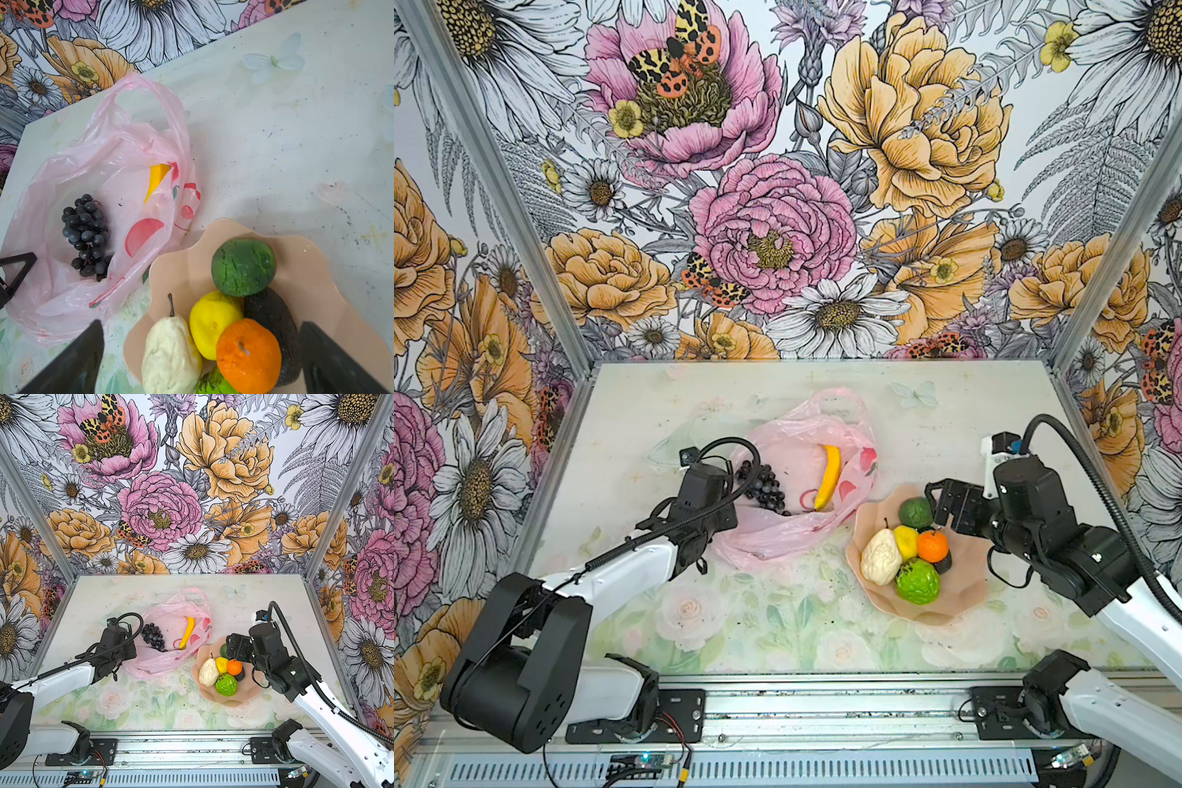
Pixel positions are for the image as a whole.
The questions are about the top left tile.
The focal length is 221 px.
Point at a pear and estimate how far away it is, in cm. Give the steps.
Location: (170, 351)
Edges: (145, 344), (195, 344)
Size in pixels = 195 - 145 = 50 px
Physical size ≈ 5.0 cm
Depth = focal length · physical size / size in pixels = 221 · 5.0 / 50 = 22.1 cm
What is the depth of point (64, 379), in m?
0.07
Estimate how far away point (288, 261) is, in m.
0.24
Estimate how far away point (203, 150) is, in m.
0.39
